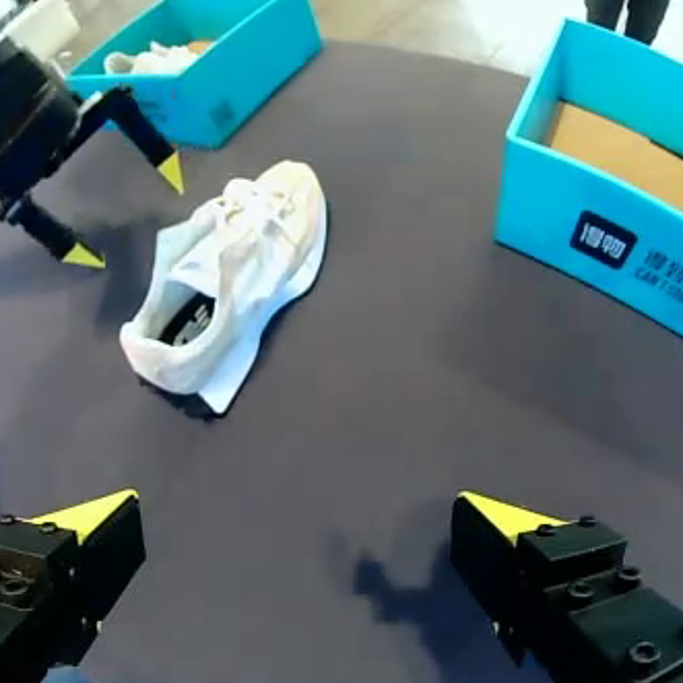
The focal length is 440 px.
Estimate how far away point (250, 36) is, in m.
0.515
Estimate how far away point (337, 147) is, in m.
0.524
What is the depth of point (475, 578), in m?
0.094
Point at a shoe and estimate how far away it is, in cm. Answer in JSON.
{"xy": [232, 267], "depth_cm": 36.1}
